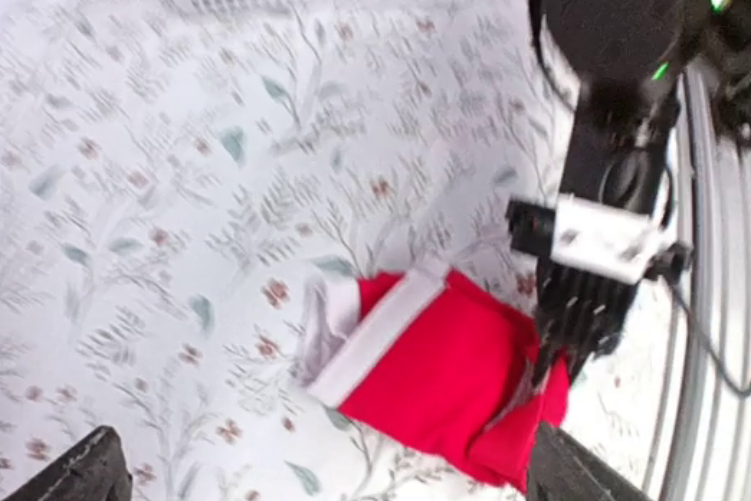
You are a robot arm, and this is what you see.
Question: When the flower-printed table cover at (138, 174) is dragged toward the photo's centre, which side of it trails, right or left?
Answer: left

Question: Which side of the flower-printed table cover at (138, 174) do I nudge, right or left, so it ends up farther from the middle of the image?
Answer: right

